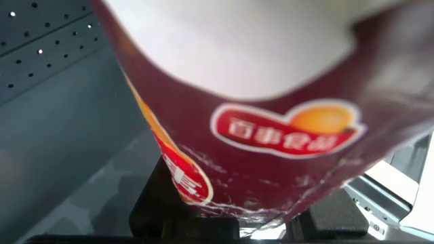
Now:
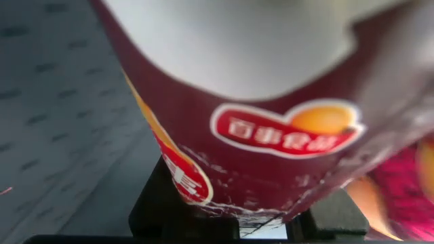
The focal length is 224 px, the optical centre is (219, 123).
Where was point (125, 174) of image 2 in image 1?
[96, 54]
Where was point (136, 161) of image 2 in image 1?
[106, 49]
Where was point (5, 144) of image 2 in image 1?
out of view
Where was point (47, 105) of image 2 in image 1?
out of view
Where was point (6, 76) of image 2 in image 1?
out of view
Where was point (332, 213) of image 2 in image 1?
on the gripper
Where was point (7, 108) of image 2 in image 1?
out of view
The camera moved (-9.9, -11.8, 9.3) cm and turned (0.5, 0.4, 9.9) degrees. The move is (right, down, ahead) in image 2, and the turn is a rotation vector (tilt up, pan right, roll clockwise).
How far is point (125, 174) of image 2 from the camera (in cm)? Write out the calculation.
Same point in image 1: (96, 54)
Lens distortion: small
Corrected for the turn = (96, 54) rotated by (-0.5, -0.4, -9.9) degrees = (84, 78)
Parallax in y = 78 − 174 = -96 px
Pixels from centre = 78 − 123 = -45 px
Depth = (focal length × move down − pixels from centre × move ahead) ÷ parallax = (224 × (-11.8) − (-45) × 9.3) ÷ (-96) = (-2643.2 − (-418.5)) ÷ (-96) = -2224.7 ÷ (-96) = 23.2 cm
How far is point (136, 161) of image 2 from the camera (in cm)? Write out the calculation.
Same point in image 1: (106, 49)
Lens distortion: small
Corrected for the turn = (106, 49) rotated by (-0.5, -0.4, -9.9) degrees = (93, 72)
Parallax in y = 72 − 161 = -89 px
Pixels from centre = 72 − 123 = -51 px
Depth = (focal length × move down − pixels from centre × move ahead) ÷ parallax = (224 × (-11.8) − (-51) × 9.3) ÷ (-89) = (-2643.2 − (-474.3)) ÷ (-89) = -2168.9 ÷ (-89) = 24.4 cm
